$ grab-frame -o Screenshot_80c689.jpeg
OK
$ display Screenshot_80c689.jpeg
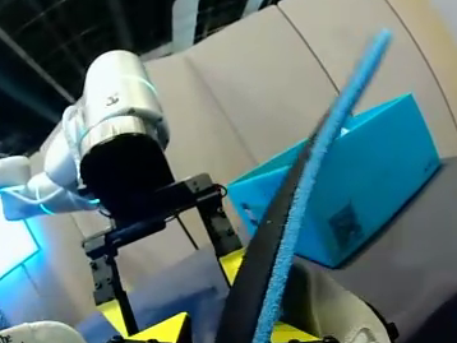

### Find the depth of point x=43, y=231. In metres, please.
Looks like 1.64 m.

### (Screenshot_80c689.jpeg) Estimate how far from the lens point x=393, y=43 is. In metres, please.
Roughly 1.61 m from the viewpoint.

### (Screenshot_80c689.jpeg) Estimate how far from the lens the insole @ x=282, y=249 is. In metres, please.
Around 0.06 m.

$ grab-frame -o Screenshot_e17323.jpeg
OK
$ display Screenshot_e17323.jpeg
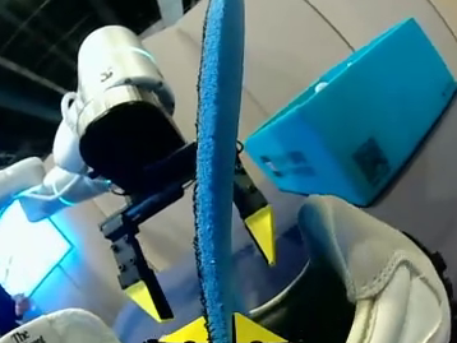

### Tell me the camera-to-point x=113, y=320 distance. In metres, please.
Looks like 1.78 m.

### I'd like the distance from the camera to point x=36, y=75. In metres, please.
Roughly 3.70 m.

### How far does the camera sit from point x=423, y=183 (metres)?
Looks like 0.24 m.

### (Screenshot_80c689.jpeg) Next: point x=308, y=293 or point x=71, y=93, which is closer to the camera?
point x=308, y=293

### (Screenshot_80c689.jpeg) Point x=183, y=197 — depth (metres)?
Approximately 0.23 m.

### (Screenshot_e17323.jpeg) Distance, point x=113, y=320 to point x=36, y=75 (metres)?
Roughly 4.34 m.

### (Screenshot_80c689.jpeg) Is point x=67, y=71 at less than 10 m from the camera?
Yes

